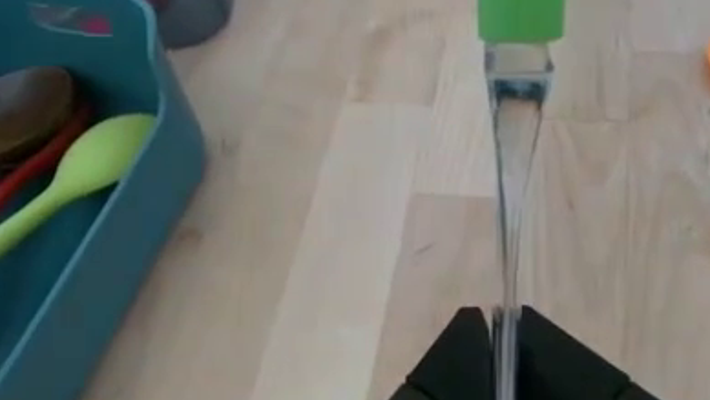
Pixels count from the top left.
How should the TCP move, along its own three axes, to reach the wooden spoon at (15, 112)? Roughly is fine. 21 centimeters left; 1 centimeter up; 18 centimeters forward.
